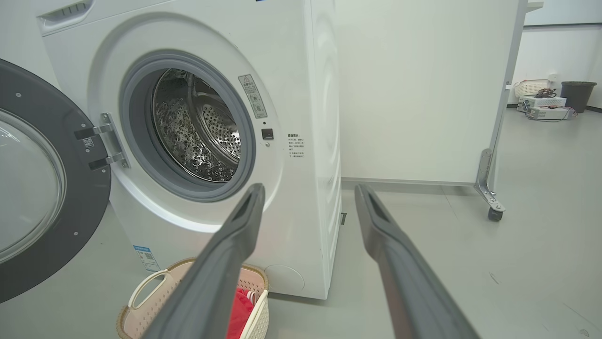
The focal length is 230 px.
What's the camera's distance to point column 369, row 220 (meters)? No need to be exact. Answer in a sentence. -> Point column 369, row 220 appears at a camera distance of 0.09m.
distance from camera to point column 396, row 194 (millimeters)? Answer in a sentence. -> From where the picture was taken, point column 396, row 194 is about 1060mm away.
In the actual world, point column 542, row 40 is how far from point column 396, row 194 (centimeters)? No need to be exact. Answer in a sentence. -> Going straight from point column 542, row 40 to point column 396, row 194 covers 351cm.
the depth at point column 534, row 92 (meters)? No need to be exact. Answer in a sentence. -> Looking through the camera, point column 534, row 92 is about 2.88m away.
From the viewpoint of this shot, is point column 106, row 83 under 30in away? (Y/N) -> Y.
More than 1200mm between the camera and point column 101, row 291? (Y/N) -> N.
